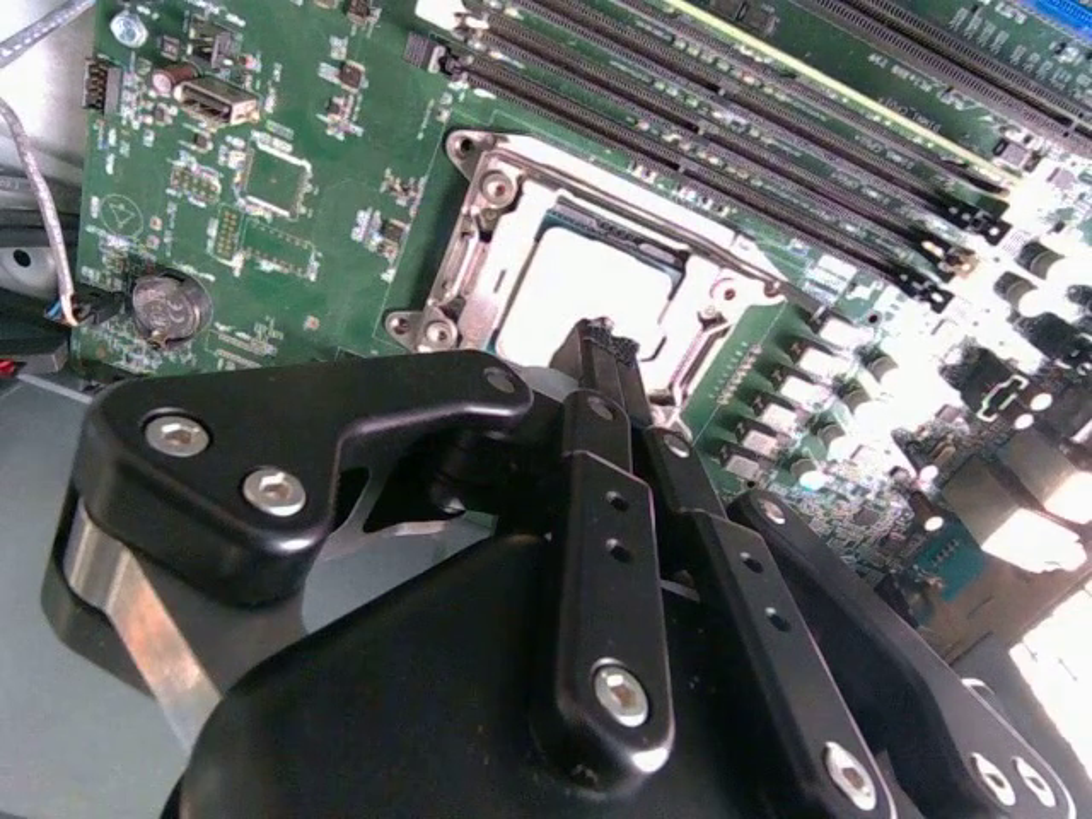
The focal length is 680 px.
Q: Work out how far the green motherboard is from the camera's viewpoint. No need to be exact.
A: Maybe 19 cm.
